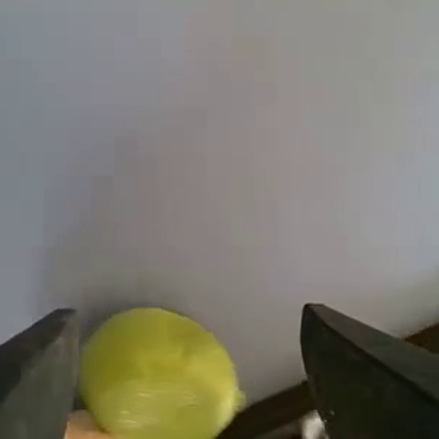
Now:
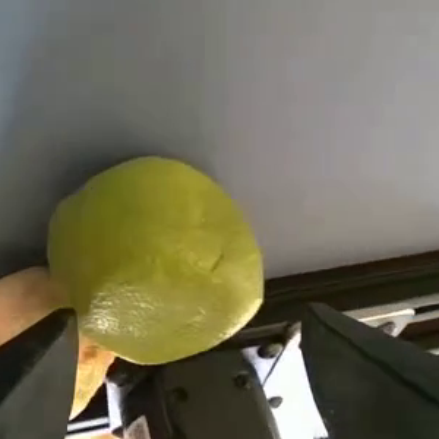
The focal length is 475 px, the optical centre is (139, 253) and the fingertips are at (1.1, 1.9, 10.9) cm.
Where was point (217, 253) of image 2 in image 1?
[181, 348]
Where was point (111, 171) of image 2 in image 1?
[113, 317]
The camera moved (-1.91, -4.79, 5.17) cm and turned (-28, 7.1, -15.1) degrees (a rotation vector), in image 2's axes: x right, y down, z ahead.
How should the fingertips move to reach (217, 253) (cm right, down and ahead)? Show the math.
Match in image 1: (181, 348)
Lens distortion: small
With the camera's turn undone = (181, 348) rotated by (28, -7.1, 15.1) degrees = (127, 113)
Shift in y = 113 − 253 = -140 px
Pixels from centre = 113 − 253 = -140 px
Depth = (focal length × move down − pixels from centre × move ahead) / shift = (475 × (-4.79) − (-140) × 5.17) / (-140) = (-2275.25 − (-723.8)) / (-140) = -1551.45 / (-140) = 11.1 cm
Right of the camera = (x − centre x) × depth / focal length = (217 − 139) × 11.1 / 475 = 1.8 cm
Down from the camera = (y − centre y) × depth / focal length = (253 − 253) × 11.1 / 475 = 0.0 cm
From the fingertips = (right, down, depth) − fingertips = (1.8, 0.0, 11.1) − (1.1, 1.9, 10.9) = (0.7, -1.9, 0.2) cm
Is that point where the fingertips would close? maybe
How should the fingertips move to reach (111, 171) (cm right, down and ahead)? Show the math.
Match in image 1: (113, 317)
Lens distortion: small
With the camera's turn undone = (113, 317) rotated by (28, -7.1, 15.1) degrees = (65, 60)
Shift in y = 60 − 171 = -111 px
Pixels from centre = 60 − 253 = -193 px
Depth = (focal length × move down − pixels from centre × move ahead) / shift = (475 × (-4.79) − (-193) × 5.17) / (-111) = (-2275.25 − (-997.81)) / (-111) = -1277.44 / (-111) = 11.5 cm
Right of the camera = (x − centre x) × depth / focal length = (111 − 139) × 11.5 / 475 = -0.7 cm
Down from the camera = (y − centre y) × depth / focal length = (171 − 253) × 11.5 / 475 = -2.0 cm
From the fingertips = (right, down, depth) − fingertips = (-0.7, -2.0, 11.5) − (1.1, 1.9, 10.9) = (-1.8, -3.9, 0.6) cm
Is that point where the fingertips would close? no
